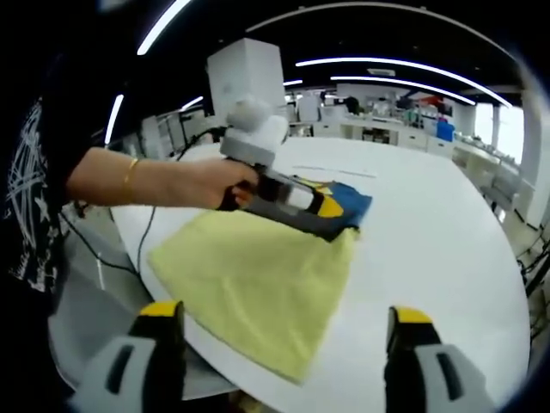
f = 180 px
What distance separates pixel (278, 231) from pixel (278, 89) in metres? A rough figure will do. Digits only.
3.48
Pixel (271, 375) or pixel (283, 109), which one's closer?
pixel (271, 375)
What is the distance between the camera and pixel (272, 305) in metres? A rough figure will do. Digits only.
0.21
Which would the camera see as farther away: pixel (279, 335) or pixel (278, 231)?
pixel (278, 231)
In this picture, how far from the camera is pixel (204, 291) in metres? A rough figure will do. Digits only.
0.24
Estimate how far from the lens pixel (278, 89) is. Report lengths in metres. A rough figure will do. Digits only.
2.73
